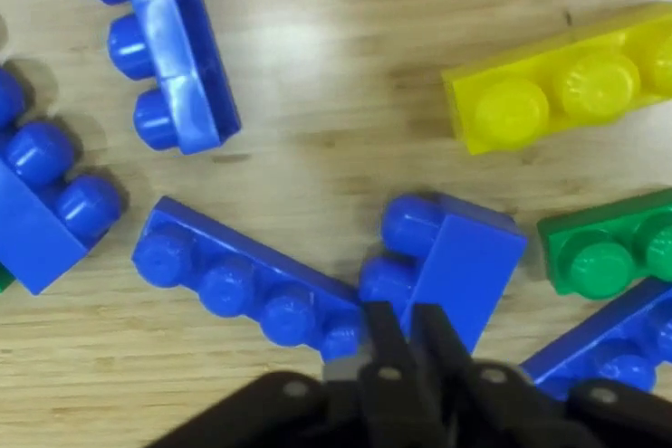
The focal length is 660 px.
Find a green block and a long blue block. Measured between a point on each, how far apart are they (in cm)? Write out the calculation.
Green block: pixel (615, 243), depth ~ 28.4 cm
Long blue block: pixel (249, 281), depth ~ 29.9 cm
Offset across the image ~ 15.8 cm
Depth offset = 29.9 - 28.4 = 1.5 cm
Distance = sqrt(offset across the image**2 + depth offset**2) = sqrt(15.8**2 + 1.5**2) = 15.9 cm
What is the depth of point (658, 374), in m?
0.339
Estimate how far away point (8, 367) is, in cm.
36.6
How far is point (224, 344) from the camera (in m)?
0.350
